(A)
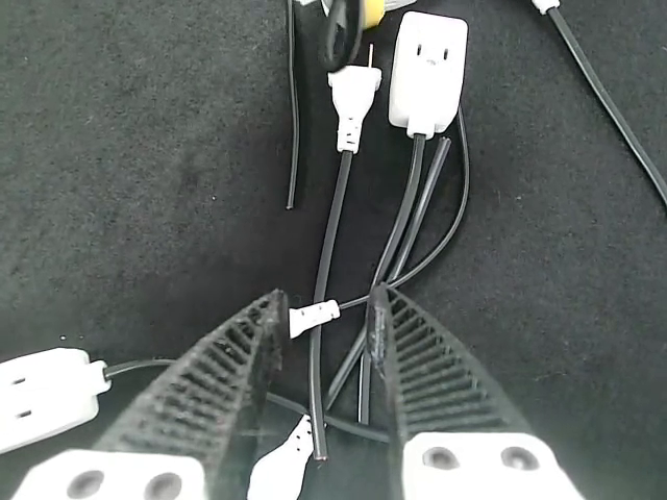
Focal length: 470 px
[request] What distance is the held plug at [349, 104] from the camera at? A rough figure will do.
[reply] Its depth is about 21 cm.
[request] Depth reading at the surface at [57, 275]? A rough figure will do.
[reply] It's about 20 cm away.
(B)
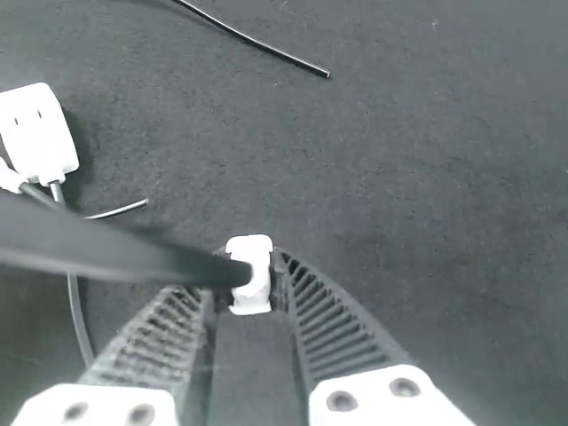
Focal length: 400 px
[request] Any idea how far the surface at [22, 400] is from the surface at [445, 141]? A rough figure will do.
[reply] Roughly 26 cm.
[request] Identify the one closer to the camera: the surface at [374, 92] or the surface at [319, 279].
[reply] The surface at [319, 279], it seems.
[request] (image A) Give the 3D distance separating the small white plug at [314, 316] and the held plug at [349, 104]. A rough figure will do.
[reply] Around 9 cm.
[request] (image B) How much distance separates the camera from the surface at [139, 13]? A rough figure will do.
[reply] Around 26 cm.
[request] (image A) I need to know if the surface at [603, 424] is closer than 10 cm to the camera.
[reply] No.
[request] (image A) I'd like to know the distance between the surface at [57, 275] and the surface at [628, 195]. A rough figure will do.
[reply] Approximately 25 cm.
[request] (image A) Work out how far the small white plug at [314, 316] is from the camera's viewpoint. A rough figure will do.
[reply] I'd say 19 cm.
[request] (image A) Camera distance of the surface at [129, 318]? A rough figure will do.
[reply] I'd estimate 19 cm.
